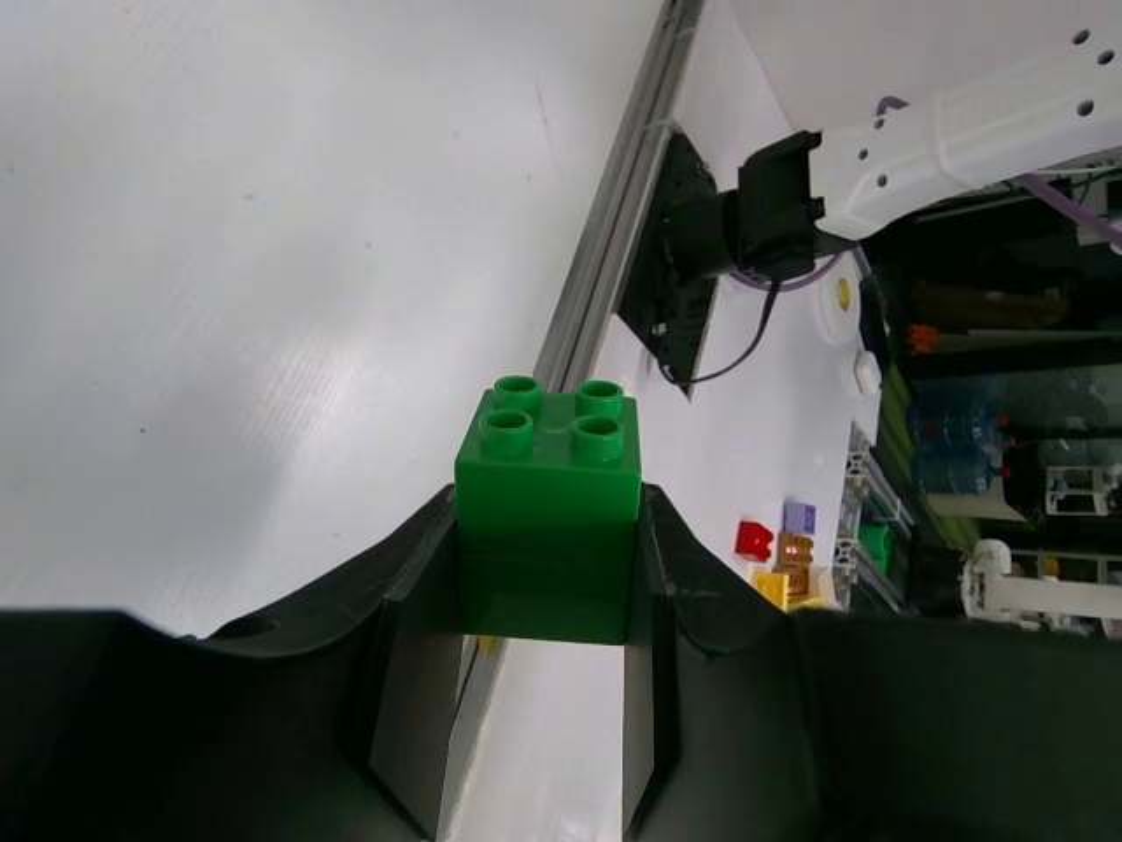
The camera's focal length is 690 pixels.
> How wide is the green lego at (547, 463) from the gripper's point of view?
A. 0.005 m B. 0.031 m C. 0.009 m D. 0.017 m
B.
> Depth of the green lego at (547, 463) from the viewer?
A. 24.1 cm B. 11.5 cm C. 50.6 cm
B.
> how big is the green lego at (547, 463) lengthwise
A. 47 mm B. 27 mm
A.
